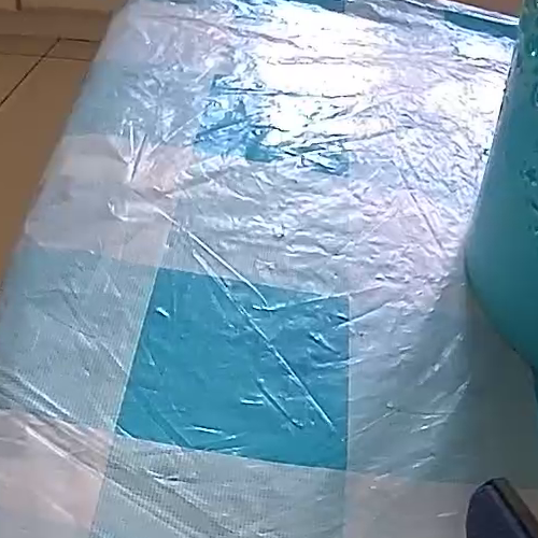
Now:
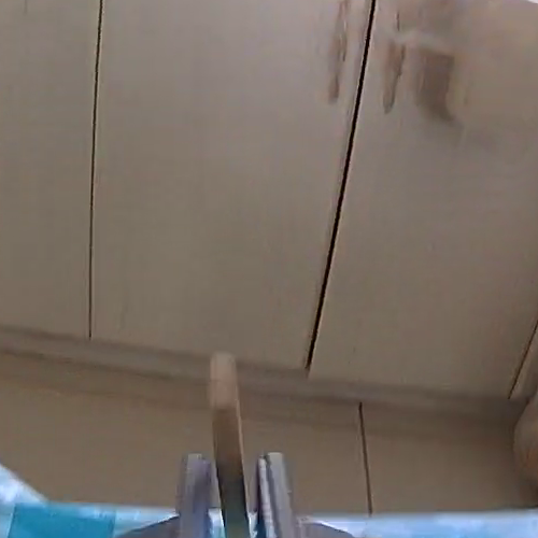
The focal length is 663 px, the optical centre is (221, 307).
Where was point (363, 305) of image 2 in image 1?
[490, 0]
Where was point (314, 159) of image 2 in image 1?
out of view
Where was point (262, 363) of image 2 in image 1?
hidden
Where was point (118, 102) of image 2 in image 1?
out of view
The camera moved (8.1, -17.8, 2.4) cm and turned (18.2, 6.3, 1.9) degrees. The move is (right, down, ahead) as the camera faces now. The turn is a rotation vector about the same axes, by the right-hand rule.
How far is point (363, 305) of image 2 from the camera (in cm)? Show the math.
Match in image 1: (490, 0)
Lens distortion: too large to triangulate
Depth ≈ 101.7 cm
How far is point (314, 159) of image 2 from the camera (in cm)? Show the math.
Match in image 1: out of view, so can't triangulate
Depth ≈ 90.8 cm
